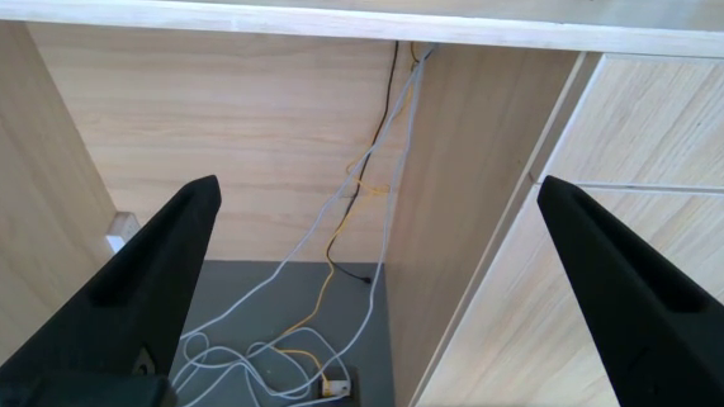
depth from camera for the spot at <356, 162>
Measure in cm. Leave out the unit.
100.6
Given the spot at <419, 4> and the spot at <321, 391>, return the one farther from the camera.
spot at <321, 391>
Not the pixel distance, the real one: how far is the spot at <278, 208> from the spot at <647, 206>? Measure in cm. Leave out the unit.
86.9
